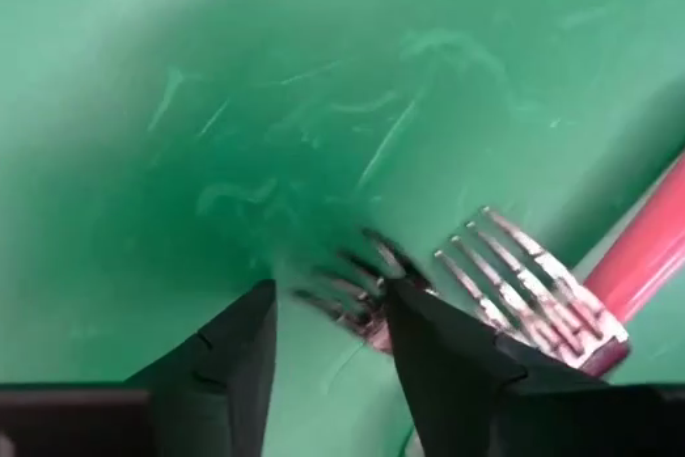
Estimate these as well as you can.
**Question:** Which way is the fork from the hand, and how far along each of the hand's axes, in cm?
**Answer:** Right by 5.6 cm, down by 0.3 cm, back by 0.5 cm

